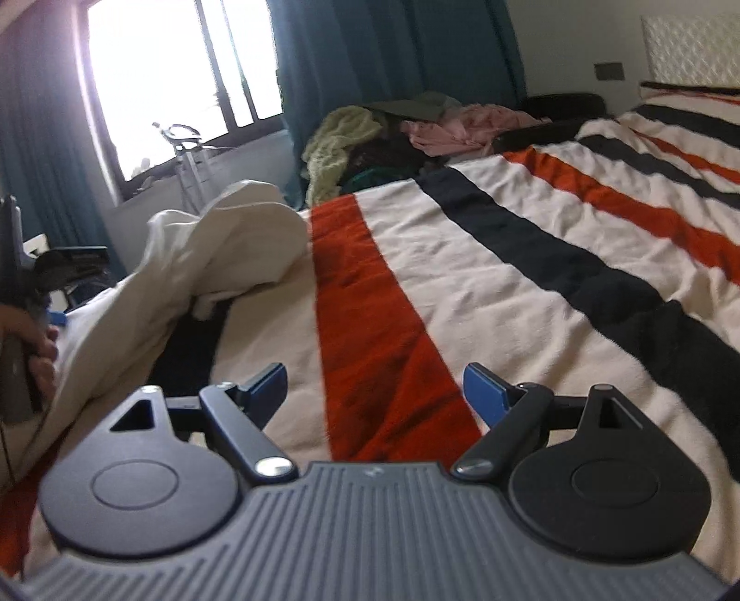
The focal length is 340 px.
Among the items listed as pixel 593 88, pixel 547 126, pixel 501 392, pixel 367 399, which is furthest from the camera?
pixel 593 88

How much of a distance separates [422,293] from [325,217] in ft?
1.083

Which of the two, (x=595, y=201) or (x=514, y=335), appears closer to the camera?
(x=514, y=335)

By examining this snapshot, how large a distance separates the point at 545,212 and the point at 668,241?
186mm

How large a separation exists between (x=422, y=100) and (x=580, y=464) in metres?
1.677

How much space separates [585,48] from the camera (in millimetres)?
1126

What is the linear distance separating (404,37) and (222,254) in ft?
5.422

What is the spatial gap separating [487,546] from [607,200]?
0.536 m

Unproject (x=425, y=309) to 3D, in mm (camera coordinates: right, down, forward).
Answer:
(43, 20, 299)

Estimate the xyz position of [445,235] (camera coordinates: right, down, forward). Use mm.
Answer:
(91, -68, 447)

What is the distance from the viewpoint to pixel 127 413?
66 mm

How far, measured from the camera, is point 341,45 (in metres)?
1.379

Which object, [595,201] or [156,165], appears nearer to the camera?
[595,201]

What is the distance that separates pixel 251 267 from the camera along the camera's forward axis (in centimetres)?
42.8

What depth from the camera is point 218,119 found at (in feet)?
5.136

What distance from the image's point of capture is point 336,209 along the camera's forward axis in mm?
616

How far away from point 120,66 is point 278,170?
1248 mm

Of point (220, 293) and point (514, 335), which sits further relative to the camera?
point (220, 293)

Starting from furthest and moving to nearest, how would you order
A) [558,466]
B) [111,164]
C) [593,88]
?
1. [111,164]
2. [593,88]
3. [558,466]

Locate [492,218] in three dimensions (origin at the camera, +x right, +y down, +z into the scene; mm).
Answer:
(165, -96, 462)

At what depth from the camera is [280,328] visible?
33.4 centimetres

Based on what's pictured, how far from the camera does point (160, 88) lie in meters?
1.397

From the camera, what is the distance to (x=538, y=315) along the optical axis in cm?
24.7
